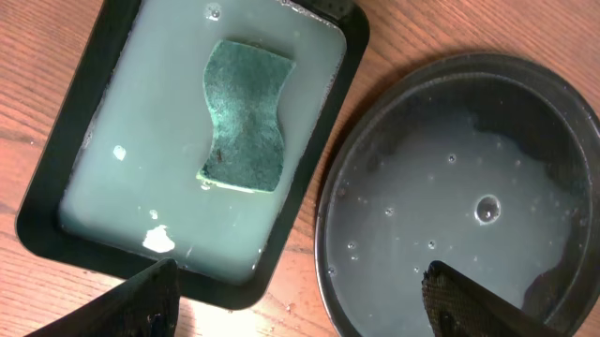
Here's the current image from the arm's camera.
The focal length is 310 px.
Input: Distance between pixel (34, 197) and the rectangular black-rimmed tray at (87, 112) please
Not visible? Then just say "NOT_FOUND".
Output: about 7.2 centimeters
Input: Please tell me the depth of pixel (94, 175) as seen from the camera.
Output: about 24.8 centimeters
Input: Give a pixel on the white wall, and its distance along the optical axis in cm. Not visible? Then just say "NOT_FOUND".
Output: NOT_FOUND
